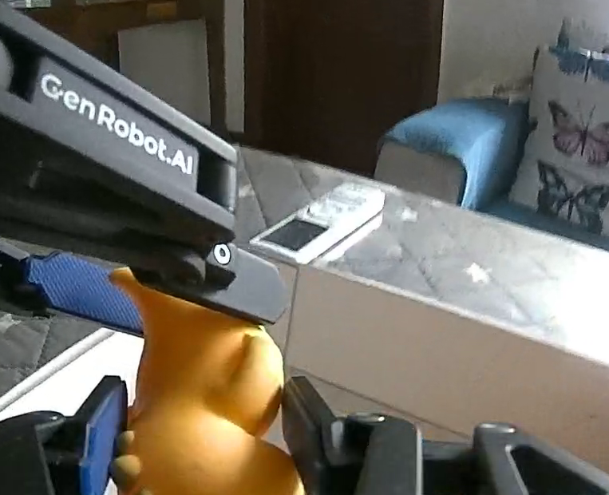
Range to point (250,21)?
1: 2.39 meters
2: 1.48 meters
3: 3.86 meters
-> 1
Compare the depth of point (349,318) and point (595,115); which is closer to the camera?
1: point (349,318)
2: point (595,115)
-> 1
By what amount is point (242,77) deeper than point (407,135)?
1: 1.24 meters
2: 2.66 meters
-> 1
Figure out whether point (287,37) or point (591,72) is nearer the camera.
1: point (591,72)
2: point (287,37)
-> 1
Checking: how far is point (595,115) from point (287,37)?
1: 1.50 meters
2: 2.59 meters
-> 1
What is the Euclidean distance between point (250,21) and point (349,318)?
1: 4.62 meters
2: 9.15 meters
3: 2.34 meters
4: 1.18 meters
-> 3
